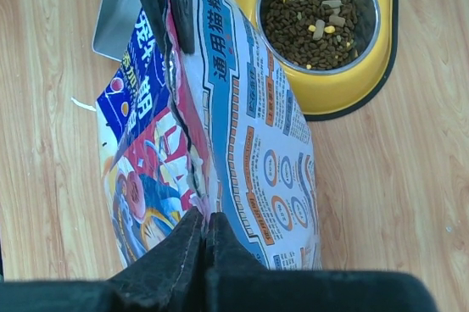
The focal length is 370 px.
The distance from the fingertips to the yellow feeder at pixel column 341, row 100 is 325mm.
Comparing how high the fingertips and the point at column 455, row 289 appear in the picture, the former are higher.
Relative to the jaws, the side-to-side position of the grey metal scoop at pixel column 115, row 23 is 119mm left.
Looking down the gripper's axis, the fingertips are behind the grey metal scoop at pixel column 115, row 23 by 323mm.
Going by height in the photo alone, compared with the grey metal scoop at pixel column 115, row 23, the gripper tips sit lower.
